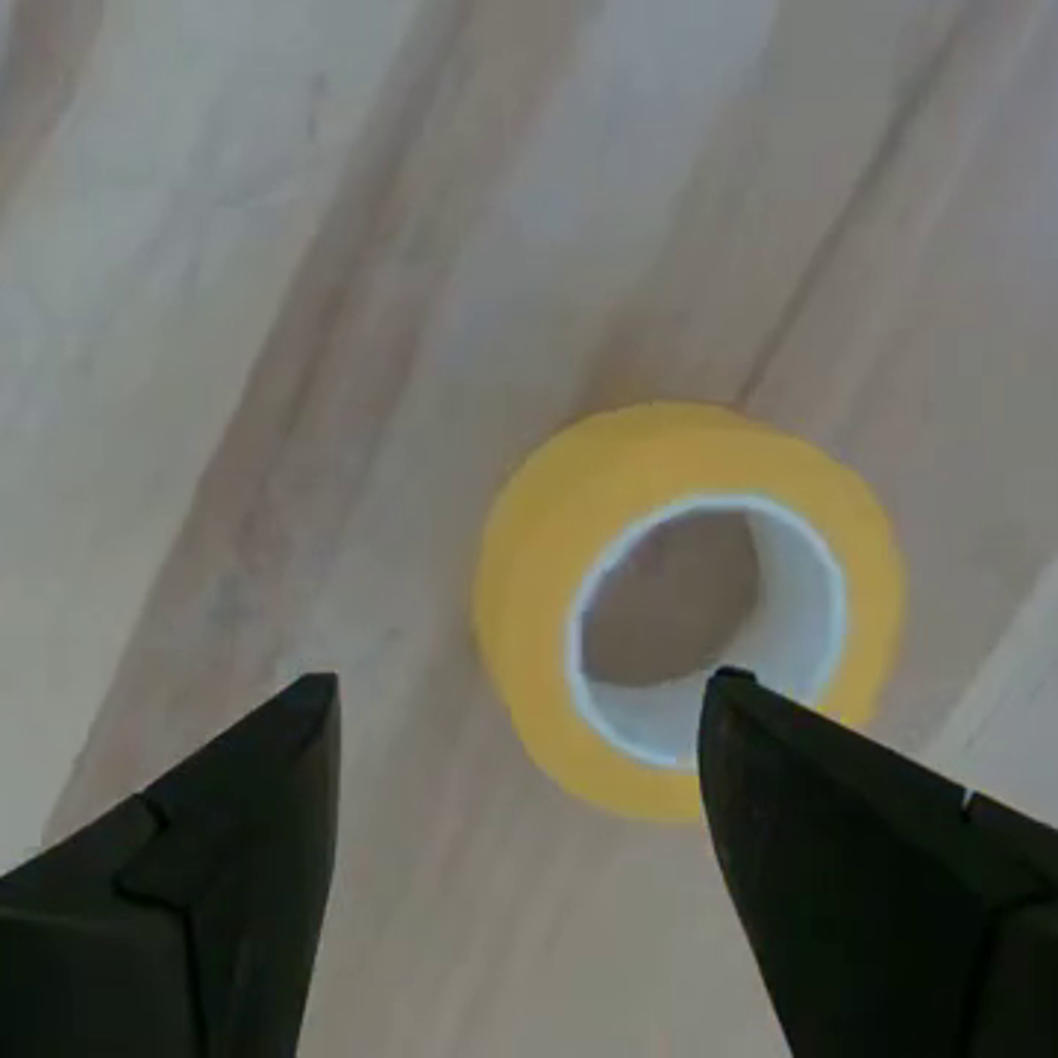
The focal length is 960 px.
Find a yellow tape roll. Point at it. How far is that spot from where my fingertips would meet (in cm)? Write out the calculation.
Where the fingertips would meet: at (513, 704), depth ≈ 11.0 cm
Yellow tape roll: at (648, 465), depth ≈ 12.9 cm
Ahead = object depth − fingertip depth = 12.9 − 11.0 = 1.9 cm
Right of the fingertips ≈ 2.0 cm
Down from the fingertips ≈ -2.9 cm
Straight-line distance = √(ahead² + right² + down²) = √(1.9² + 2.0² + (-2.9)²) = 4.0 cm
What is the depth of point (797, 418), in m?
0.154
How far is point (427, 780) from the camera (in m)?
0.165
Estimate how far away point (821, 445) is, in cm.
15.6
